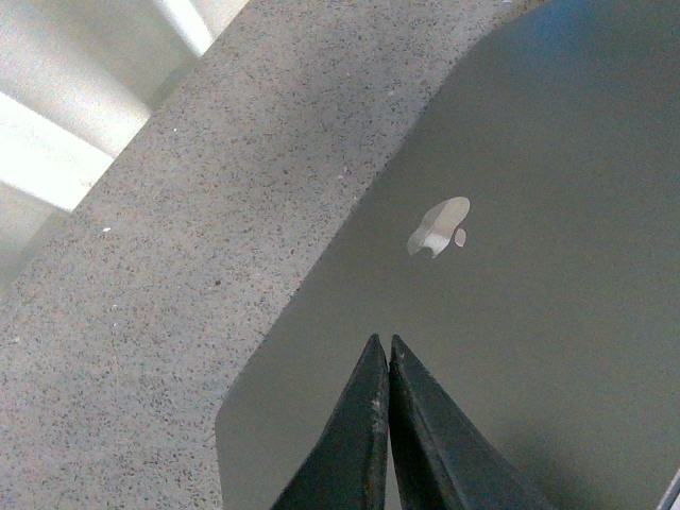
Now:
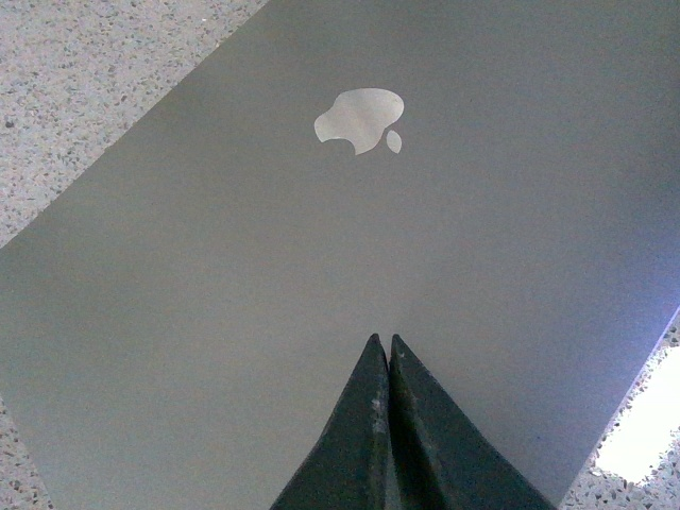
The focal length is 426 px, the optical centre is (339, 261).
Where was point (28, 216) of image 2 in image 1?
[243, 353]
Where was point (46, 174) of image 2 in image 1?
[249, 319]
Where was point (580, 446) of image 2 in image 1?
out of view
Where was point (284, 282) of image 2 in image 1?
hidden
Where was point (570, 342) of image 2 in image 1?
out of view
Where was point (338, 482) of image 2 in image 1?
on the gripper
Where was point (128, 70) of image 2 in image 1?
[291, 228]
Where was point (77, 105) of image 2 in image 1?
[260, 261]
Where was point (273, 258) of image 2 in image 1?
hidden
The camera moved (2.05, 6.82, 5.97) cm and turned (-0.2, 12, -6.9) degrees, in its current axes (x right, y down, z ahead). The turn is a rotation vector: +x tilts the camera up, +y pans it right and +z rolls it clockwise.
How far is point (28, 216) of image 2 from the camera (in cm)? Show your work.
Same point in image 1: (243, 353)
Lens distortion: small
With the camera's turn undone = (243, 353) rotated by (0.2, -12, 6.9) degrees = (132, 340)
Parallax in y = 340 - 216 = 124 px
Pixels from centre = 340 - 261 = 79 px
Depth = (focal length × move down - pixels from centre × move ahead) / parallax = (426 × 6.82 - 79 × 5.97) / 124 = (2905.32 - 471.63) / 124 = 2433.69 / 124 = 19.6 cm
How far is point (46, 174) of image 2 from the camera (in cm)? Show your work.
Same point in image 1: (249, 319)
Lens distortion: small
With the camera's turn undone = (249, 319) rotated by (0.2, -12, 6.9) degrees = (143, 304)
Parallax in y = 304 - 174 = 130 px
Pixels from centre = 304 - 261 = 43 px
Depth = (focal length × move down - pixels from centre × move ahead) / parallax = (426 × 6.82 - 43 × 5.97) / 130 = (2905.32 - 256.71) / 130 = 2648.61 / 130 = 20.4 cm
